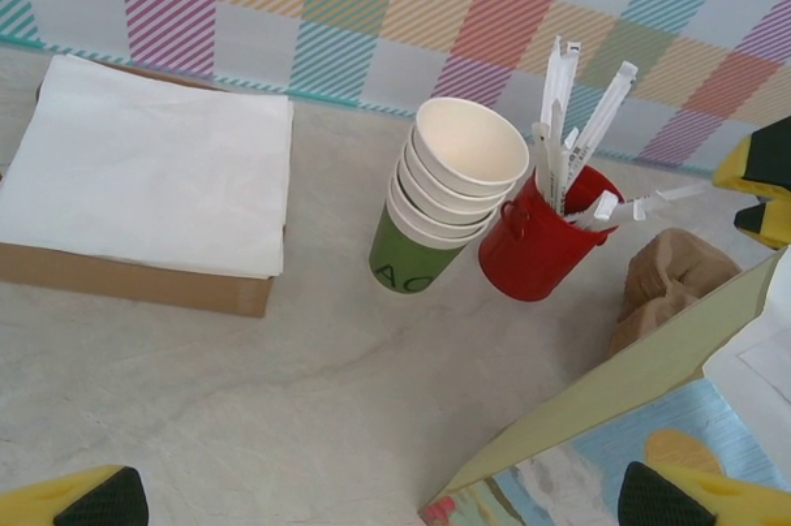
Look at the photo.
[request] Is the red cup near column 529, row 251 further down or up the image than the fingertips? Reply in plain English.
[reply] In the image, the red cup near column 529, row 251 appears further up.
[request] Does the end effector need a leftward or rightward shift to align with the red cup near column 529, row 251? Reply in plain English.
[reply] Relative to the gripper, the red cup near column 529, row 251 is on the right.
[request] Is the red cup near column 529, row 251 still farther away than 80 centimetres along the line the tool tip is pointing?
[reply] nope
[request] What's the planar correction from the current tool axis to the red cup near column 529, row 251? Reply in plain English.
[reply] Aligning the claw with the red cup near column 529, row 251 in the gripper frame takes 14.2 centimetres right and 9.8 centimetres down.
